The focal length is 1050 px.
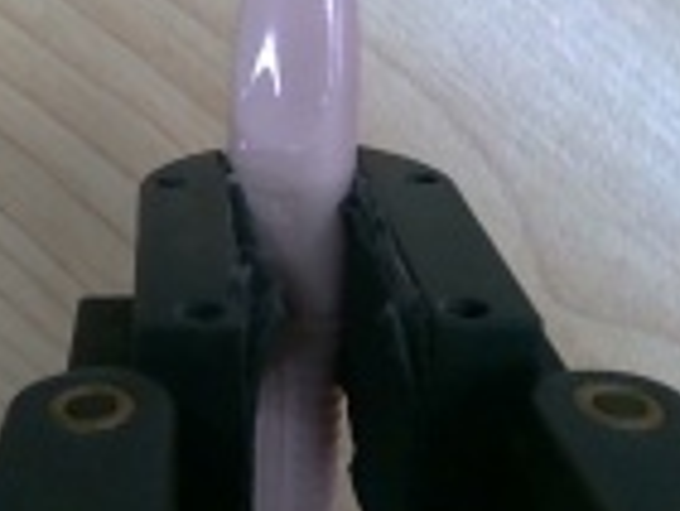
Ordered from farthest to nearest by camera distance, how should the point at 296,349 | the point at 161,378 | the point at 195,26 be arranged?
the point at 195,26
the point at 296,349
the point at 161,378

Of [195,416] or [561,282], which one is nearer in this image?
[195,416]

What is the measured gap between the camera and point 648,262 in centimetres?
17.9

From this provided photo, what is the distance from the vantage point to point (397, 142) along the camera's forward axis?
6.88 inches

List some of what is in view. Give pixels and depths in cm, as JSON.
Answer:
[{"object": "pink toothbrush", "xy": [296, 55], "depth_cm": 8.9}]

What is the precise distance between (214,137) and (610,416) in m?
0.110

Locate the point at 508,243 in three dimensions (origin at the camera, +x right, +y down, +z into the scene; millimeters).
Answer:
(27, -2, 178)

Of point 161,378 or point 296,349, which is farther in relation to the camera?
point 296,349

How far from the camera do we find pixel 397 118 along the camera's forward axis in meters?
0.174

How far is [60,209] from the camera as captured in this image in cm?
17.3

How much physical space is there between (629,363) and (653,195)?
28mm

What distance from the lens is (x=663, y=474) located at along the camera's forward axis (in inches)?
2.66

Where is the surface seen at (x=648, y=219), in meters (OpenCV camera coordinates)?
(0.049, -0.006, 0.179)

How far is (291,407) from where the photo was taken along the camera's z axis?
9.7 cm

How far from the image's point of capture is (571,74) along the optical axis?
0.175 metres

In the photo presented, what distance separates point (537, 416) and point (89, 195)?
0.116 m

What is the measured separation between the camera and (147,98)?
172 millimetres

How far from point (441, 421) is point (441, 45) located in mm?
107
